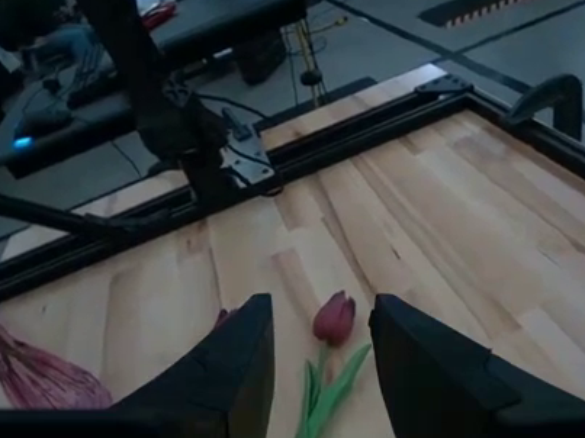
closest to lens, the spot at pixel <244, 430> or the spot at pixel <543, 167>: The spot at pixel <244, 430>.
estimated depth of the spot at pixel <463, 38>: 286 cm.
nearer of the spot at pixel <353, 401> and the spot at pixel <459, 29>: The spot at pixel <353, 401>.
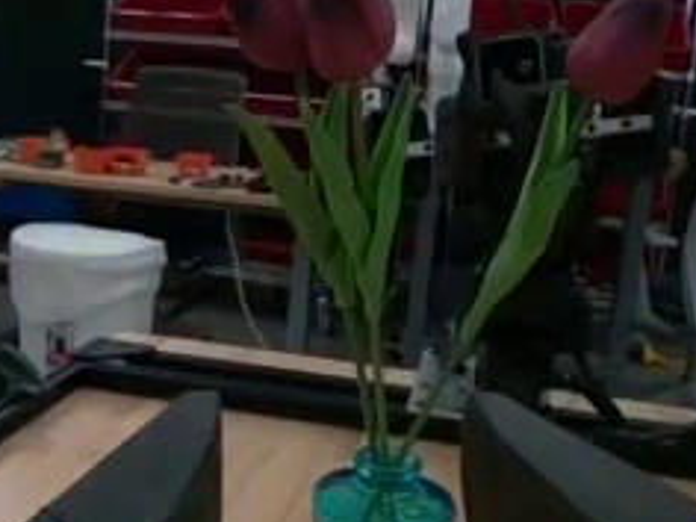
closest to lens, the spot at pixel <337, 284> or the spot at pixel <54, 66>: The spot at pixel <337, 284>.
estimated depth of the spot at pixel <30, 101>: 444 cm.
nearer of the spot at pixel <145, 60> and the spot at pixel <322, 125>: The spot at pixel <322, 125>.
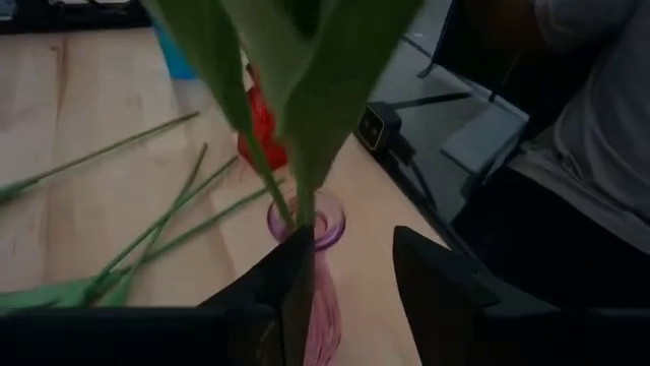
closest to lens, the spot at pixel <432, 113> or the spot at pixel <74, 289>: The spot at pixel <74, 289>.
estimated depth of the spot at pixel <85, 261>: 27 cm.
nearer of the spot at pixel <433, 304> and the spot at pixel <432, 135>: The spot at pixel <433, 304>.
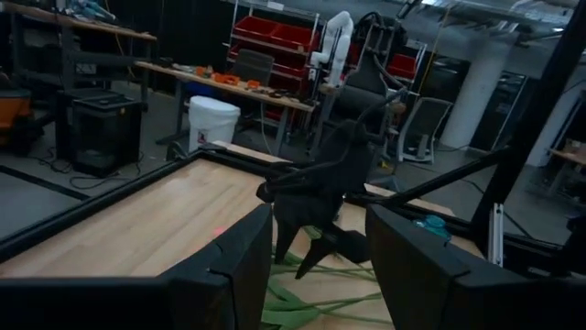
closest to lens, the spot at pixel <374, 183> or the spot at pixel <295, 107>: The spot at pixel <295, 107>.
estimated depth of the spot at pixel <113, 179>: 221 cm.
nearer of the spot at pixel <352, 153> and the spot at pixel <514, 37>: The spot at pixel <352, 153>.
